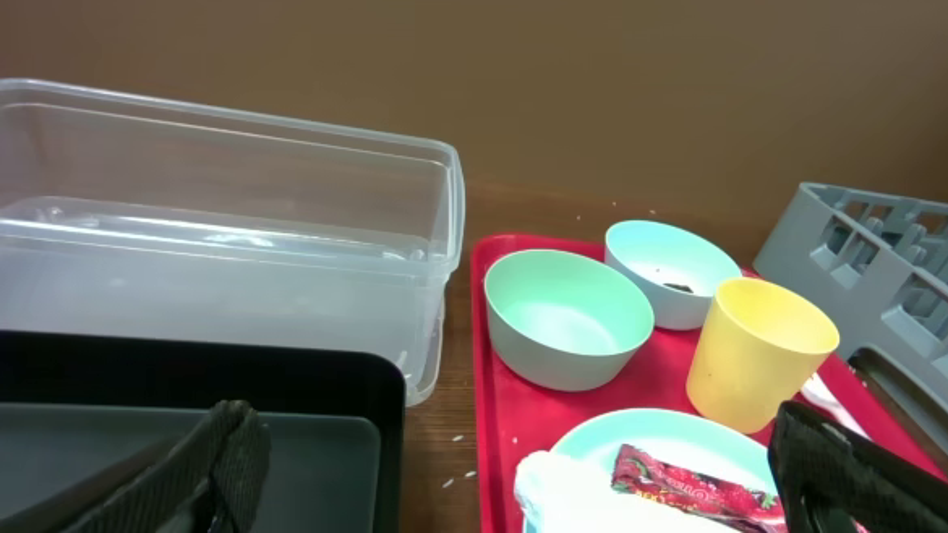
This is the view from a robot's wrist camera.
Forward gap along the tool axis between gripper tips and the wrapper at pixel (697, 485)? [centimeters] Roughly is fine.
Roughly 13 cm.
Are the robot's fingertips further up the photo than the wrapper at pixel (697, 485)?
Yes.
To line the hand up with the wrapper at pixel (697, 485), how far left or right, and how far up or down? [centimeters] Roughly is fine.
Right by 10 cm, down by 17 cm.
